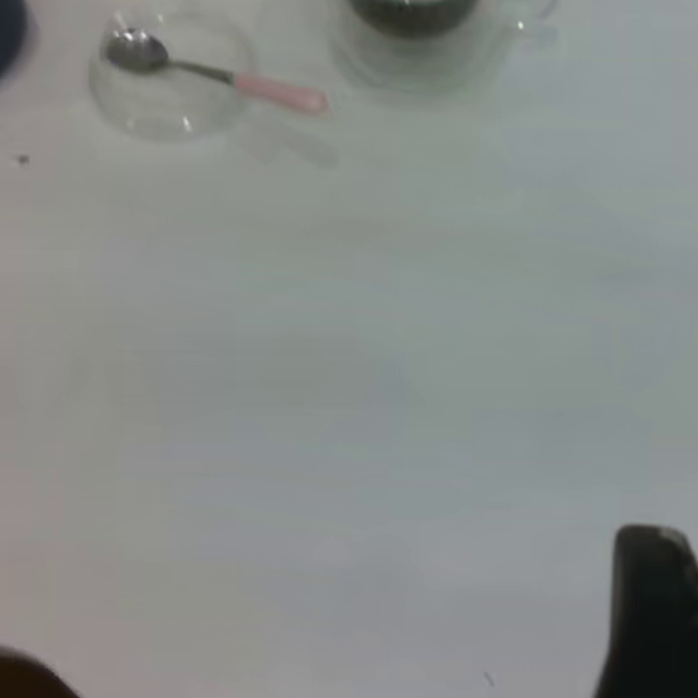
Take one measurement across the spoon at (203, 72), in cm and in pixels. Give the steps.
Actual size ≈ 12.2 cm
Edges: (107, 41), (322, 112)
Size in pixels = √((322 − 107)² + (112 − 41)²) = 226 px
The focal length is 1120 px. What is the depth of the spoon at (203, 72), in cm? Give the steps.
Depth = focal length × actual size ÷ size in pixels = 1120 × 12.2 ÷ 226 = 60.5 cm
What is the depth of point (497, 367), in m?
0.525
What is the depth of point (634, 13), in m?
0.636
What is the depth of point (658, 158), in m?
0.588
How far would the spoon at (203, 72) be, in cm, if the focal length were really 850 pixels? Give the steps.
Depth = focal length × actual size ÷ size in pixels = 850 × 12.2 ÷ 226 = 45.9 cm
